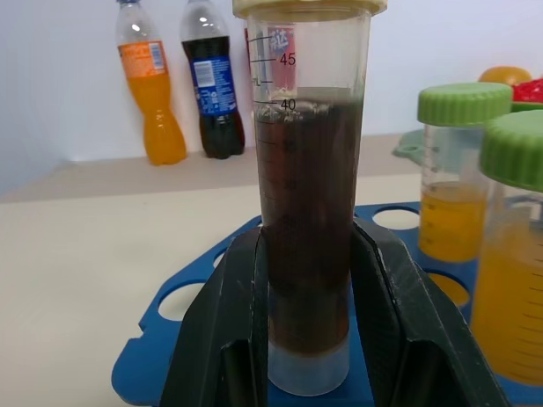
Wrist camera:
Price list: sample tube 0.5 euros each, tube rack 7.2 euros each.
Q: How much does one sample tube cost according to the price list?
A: One sample tube costs 0.5 euros.
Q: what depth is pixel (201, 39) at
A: 470 millimetres
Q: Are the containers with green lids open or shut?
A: They are shut, with their green lids on.
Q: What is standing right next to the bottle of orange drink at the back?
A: A bottle of dark drink with a blue label is next to it.
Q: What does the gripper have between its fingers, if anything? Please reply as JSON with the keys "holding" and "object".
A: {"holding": true, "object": "clear tube of dark brown liquid"}
